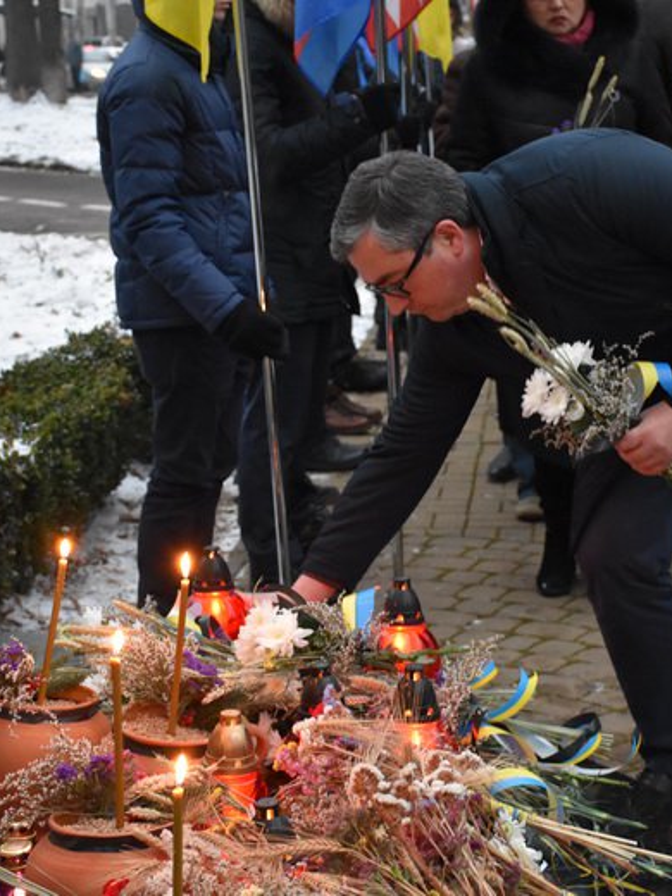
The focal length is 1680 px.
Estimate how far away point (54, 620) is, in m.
2.789
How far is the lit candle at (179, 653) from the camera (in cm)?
276.9
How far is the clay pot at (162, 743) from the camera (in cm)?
285.0
